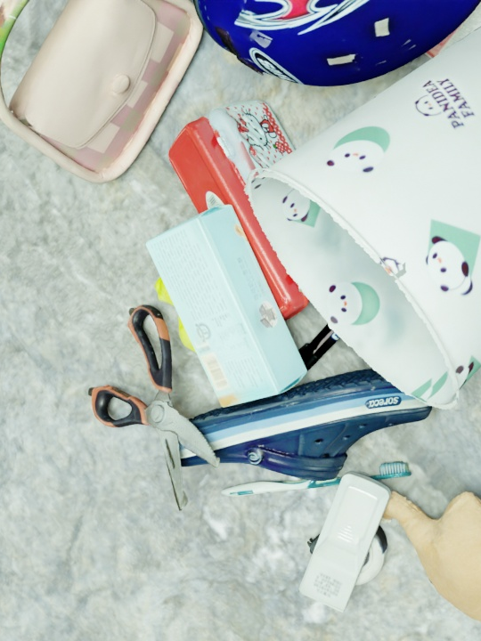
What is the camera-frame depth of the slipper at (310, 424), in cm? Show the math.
Edges: (219, 459), (422, 402)
Actual size across the line of sight ≈ 19.5 cm
Size in the image = √((422 - 219)² + (459 - 402)²) = 211 px
Focal length ≈ 820 px
Depth = focal length · actual size / size in the image = 820 · 19.5 / 211 = 75.8 cm
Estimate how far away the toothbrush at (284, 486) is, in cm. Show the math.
Edges: (223, 491), (410, 467)
Actual size across the line of sight ≈ 18.5 cm
Size in the image = √((410 - 223)² + (491 - 467)²) = 189 px
Depth = focal length · actual size / size in the image = 820 · 18.5 / 189 = 80.3 cm
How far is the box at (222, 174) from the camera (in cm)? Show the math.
Edges: (200, 116), (304, 309)
Actual size across the line of sight ≈ 20.8 cm
Size in the image = √((304 - 200)² + (309 - 116)²) = 219 px
Depth = focal length · actual size / size in the image = 820 · 20.8 / 219 = 77.9 cm
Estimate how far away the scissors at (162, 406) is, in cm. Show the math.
Edges: (137, 306), (182, 507)
Actual size across the line of sight ≈ 19.5 cm
Size in the image = √((182 - 137)² + (507 - 306)²) = 206 px
Depth = focal length · actual size / size in the image = 820 · 19.5 / 206 = 77.6 cm
